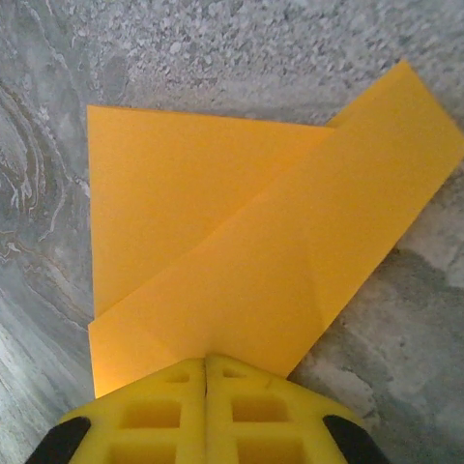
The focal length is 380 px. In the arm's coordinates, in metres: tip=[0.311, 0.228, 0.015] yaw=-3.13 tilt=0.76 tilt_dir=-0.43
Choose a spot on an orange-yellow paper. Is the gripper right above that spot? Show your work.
Orange-yellow paper: pixel (239, 229)
Spot straight below the gripper: (214, 371)
Error right in the picture ~ 0.012 m
Error up in the picture ~ 0.038 m
Picture right, in the arm's axes = (cos(yaw), sin(yaw)) = (cos(-3.13), sin(-3.13)) = (-1.000, -0.012)
Picture up, in the arm's axes = (-sin(yaw), cos(yaw)) = (0.012, -1.000)
Move = error right * picture right + error up * picture up = 0.012 * (-1.000, -0.012) + 0.038 * (0.012, -1.000) = (-0.012, -0.038) m
Goal = tip + move = (0.311, 0.228) + (-0.012, -0.038) = (0.299, 0.190) m
Length of the move = sqrt((-0.012)**2 + (-0.038)**2) = 0.040 m
Lined up (within 0.02 m)? 0.040 >= 0.02, so no
